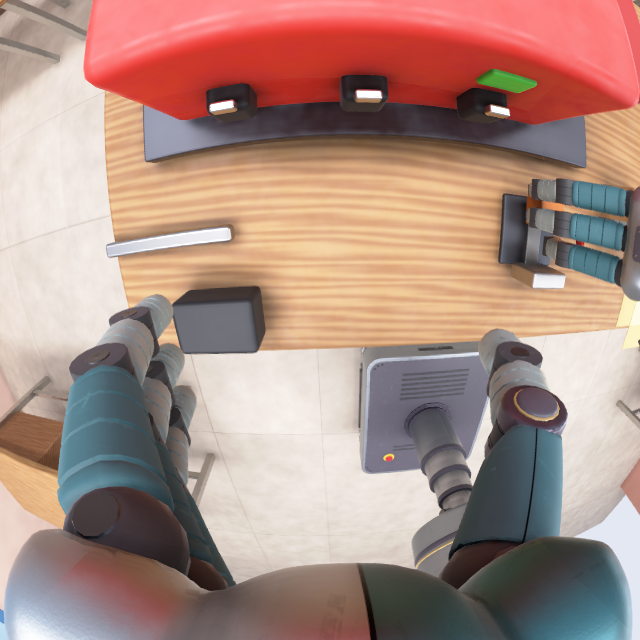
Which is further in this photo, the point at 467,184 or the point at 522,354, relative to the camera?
the point at 467,184

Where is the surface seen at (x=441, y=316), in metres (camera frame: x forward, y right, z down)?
(0.461, 0.192, -0.006)

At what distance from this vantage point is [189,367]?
1400mm

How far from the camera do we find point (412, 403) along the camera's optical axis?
1.124 metres

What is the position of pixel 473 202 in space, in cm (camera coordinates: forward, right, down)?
(39.0, 22.4, -17.2)

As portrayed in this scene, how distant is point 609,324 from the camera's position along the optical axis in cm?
46.3

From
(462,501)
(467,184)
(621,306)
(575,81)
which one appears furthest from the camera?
(462,501)

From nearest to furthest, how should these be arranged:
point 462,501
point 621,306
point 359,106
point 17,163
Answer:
point 359,106
point 621,306
point 462,501
point 17,163

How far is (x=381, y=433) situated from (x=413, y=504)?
1.146 metres

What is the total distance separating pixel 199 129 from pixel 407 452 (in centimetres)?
134.3

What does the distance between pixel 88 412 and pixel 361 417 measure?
1.279 meters

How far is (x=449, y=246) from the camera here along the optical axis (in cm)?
41.7

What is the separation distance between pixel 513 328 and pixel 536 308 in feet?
0.190

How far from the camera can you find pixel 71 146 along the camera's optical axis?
95.5 cm

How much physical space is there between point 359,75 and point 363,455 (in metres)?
1.312

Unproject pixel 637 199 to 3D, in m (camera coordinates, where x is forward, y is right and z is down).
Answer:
(0.160, 0.295, -0.112)

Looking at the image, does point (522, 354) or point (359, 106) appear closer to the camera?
point (522, 354)

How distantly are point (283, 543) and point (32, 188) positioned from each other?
3035 millimetres

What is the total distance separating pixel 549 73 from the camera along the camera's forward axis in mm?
140

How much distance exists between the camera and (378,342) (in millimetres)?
480

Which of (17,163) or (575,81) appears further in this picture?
(17,163)

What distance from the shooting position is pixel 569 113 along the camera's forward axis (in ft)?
0.685

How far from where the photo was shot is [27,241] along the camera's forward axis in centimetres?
112.5
